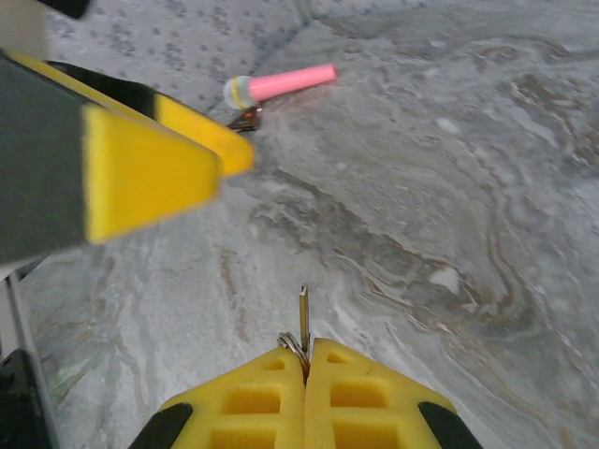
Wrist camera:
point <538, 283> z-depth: 23.3 cm
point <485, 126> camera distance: 34.3 cm
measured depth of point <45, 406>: 35.0 cm
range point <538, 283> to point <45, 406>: 43.9 cm
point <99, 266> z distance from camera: 47.5 cm
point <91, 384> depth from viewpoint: 34.3 cm
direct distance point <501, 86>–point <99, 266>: 51.8 cm
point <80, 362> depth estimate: 37.0 cm
